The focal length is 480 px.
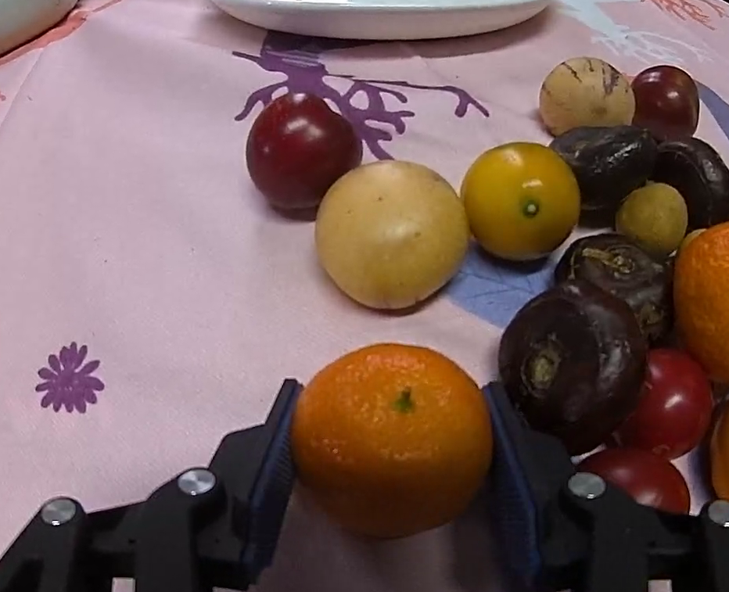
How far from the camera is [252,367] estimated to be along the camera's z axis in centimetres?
13.5

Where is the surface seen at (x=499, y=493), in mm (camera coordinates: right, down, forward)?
(29, 43, 95)

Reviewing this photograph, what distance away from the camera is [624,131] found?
5.81 inches

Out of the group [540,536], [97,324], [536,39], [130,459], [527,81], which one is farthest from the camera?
[536,39]

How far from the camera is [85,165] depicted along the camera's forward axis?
0.610 feet

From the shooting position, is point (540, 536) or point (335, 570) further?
point (335, 570)

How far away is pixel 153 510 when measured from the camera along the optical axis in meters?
0.071

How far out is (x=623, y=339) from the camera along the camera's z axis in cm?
10.1

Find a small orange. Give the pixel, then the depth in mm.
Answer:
[395,440], 89 mm

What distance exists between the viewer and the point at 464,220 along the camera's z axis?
0.138m

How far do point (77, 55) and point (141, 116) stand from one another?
12.2cm

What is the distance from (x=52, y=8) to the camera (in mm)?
293

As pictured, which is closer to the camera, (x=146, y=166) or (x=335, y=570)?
(x=335, y=570)

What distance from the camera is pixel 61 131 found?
0.202m

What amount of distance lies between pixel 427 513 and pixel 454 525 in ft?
0.076

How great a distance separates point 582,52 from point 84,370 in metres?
0.303

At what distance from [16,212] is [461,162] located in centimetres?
19.4

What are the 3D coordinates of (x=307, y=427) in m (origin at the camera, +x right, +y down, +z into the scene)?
(-0.012, 0.027, 0.097)
